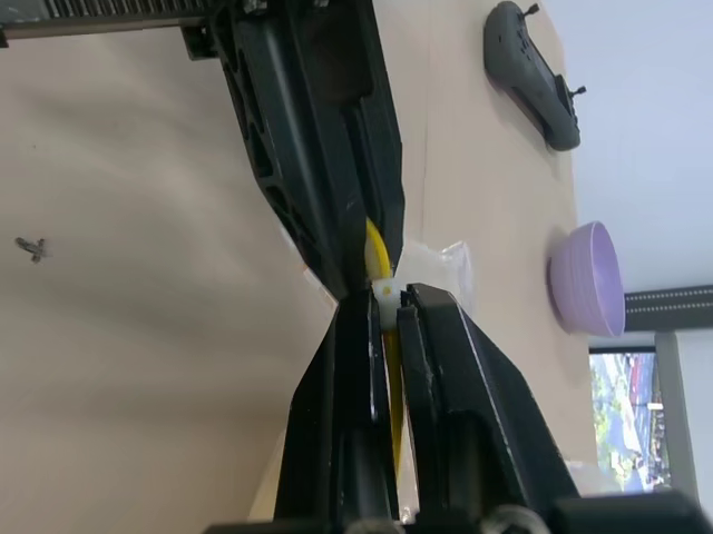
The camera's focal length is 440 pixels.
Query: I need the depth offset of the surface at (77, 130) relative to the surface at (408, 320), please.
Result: 0.054 m
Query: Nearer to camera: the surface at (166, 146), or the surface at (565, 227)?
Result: the surface at (166, 146)
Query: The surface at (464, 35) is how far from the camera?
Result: 0.382 m
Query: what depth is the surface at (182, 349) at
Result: 0.147 m
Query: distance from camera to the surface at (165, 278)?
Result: 0.146 m
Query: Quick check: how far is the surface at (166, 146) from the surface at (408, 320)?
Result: 0.118 m
